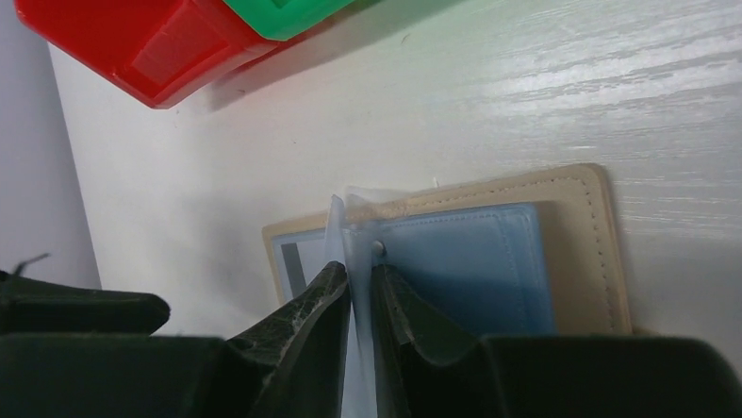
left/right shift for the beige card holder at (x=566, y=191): Right 5 cm.
